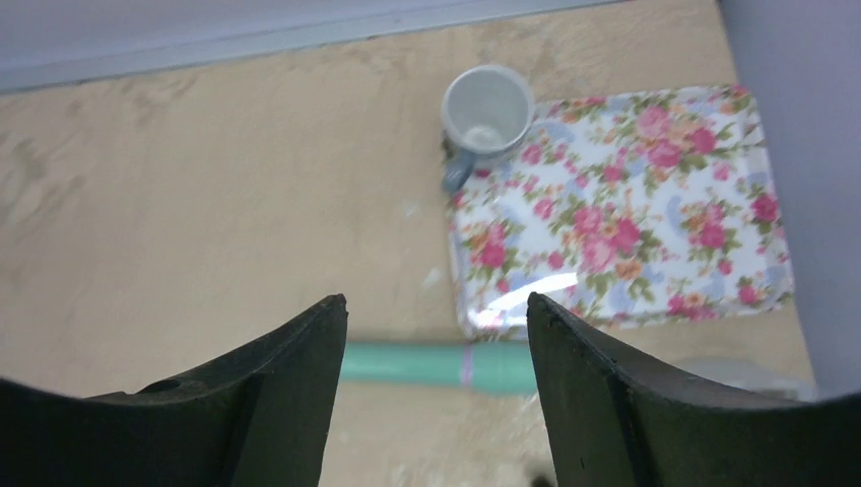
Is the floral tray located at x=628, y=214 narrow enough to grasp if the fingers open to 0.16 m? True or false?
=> false
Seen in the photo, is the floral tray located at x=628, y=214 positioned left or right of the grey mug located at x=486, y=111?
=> right
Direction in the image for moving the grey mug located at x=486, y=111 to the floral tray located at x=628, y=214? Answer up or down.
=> down
